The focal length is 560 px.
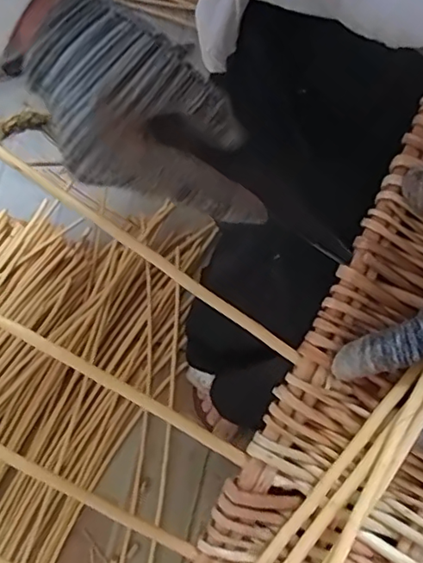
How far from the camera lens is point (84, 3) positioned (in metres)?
0.24

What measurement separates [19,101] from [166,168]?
70.8 cm

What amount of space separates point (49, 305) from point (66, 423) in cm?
16.0

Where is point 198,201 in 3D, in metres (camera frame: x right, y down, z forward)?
(-0.006, -0.038, 0.263)

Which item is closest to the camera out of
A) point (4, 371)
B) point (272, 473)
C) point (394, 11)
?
point (394, 11)

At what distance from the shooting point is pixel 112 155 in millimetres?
244

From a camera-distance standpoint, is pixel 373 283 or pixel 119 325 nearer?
pixel 373 283

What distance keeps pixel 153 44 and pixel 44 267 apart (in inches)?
21.60

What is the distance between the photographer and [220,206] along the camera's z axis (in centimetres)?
26.5

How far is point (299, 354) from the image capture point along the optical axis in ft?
0.91

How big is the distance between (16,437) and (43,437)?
0.109 feet

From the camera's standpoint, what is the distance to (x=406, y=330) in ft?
0.83

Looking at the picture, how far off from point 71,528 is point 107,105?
2.121 feet

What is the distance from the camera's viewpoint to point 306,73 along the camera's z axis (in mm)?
365

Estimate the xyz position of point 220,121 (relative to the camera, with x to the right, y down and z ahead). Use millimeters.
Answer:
(4, -76, 262)

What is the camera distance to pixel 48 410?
29.65 inches

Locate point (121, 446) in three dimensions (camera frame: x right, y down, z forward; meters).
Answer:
(-0.120, 0.221, 0.758)

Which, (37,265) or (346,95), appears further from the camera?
(37,265)

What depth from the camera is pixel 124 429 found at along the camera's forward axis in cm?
76.2

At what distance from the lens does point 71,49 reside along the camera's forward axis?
238 mm

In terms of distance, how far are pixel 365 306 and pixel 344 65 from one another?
17.5 centimetres

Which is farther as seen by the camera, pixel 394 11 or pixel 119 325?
pixel 119 325

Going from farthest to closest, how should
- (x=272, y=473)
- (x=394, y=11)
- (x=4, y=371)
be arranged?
(x=4, y=371) > (x=272, y=473) > (x=394, y=11)
